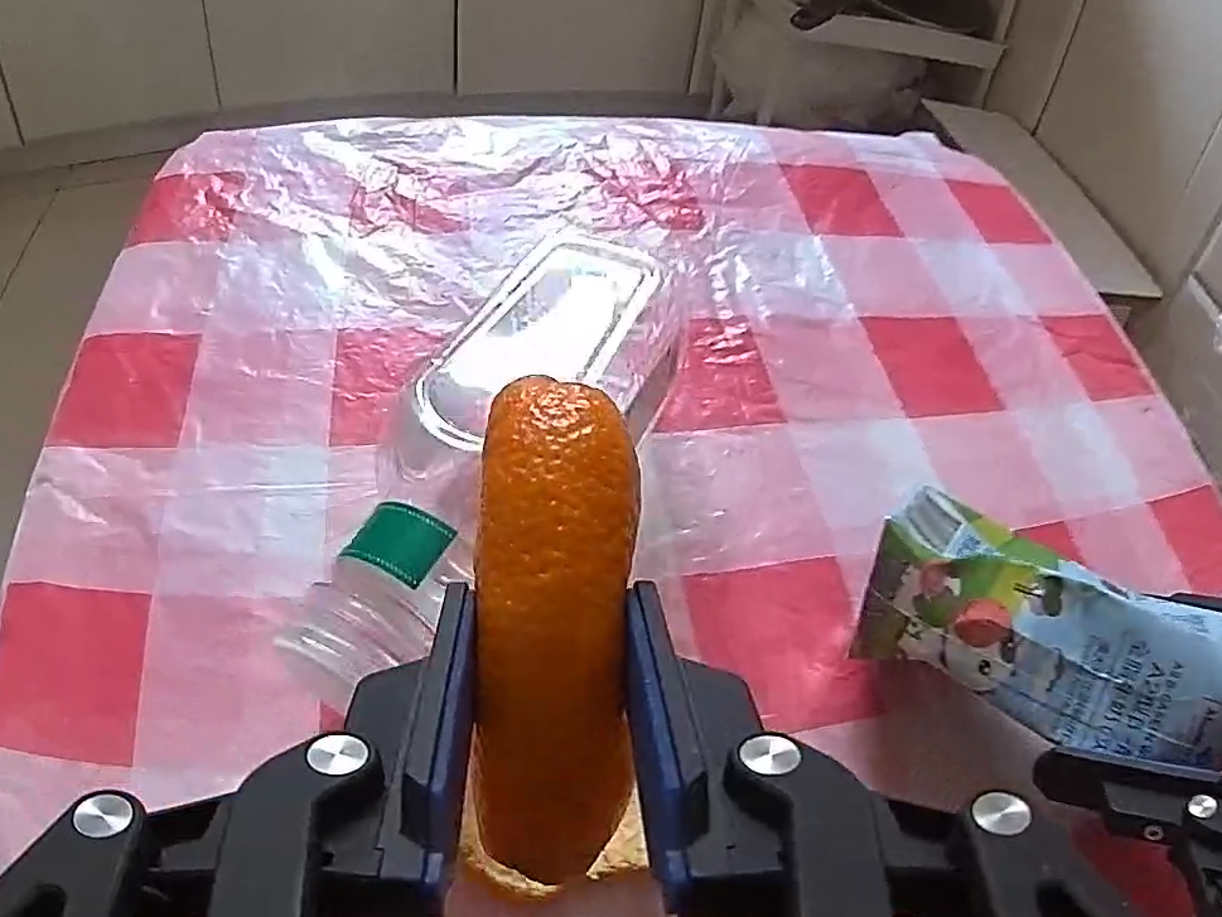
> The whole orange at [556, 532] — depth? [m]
Depth: 0.106 m.
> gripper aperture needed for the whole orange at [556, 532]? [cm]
Somewhere near 2.1 cm.
